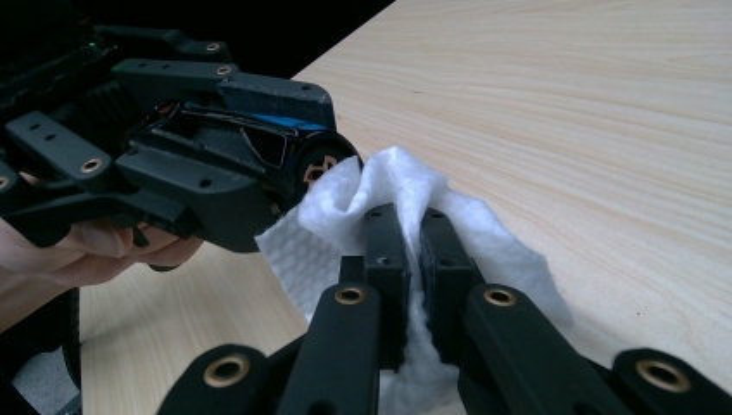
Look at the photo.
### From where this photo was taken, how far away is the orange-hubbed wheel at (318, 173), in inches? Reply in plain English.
The range from the camera to the orange-hubbed wheel at (318, 173) is 3.8 inches.

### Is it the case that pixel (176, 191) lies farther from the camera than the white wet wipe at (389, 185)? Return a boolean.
False

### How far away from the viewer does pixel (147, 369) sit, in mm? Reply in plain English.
In this image, the depth of pixel (147, 369) is roughly 239 millimetres.

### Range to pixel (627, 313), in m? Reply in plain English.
Relative to the camera, pixel (627, 313) sits at a depth of 0.152 metres.

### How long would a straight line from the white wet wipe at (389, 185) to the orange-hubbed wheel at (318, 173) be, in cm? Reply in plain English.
The direct distance between the white wet wipe at (389, 185) and the orange-hubbed wheel at (318, 173) works out to 2.4 centimetres.

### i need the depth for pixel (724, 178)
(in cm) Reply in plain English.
Pixel (724, 178) lies at roughly 17.3 centimetres from the camera.

